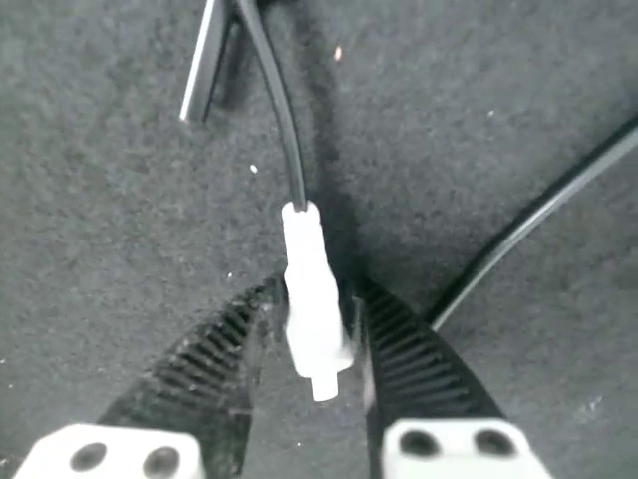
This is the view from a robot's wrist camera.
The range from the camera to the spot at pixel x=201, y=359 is 10cm.
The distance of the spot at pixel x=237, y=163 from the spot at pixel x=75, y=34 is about 4cm.
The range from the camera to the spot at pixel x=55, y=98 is 10cm.
